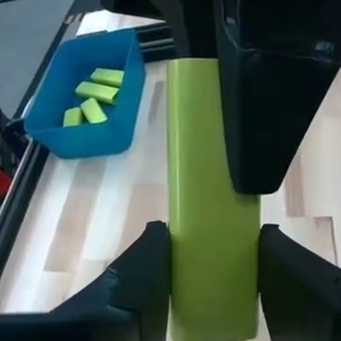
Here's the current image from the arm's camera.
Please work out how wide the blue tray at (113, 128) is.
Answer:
Approx. 0.14 meters.
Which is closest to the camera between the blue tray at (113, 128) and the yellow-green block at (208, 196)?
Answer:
The yellow-green block.
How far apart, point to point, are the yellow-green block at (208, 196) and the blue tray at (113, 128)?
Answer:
Approx. 0.36 meters.
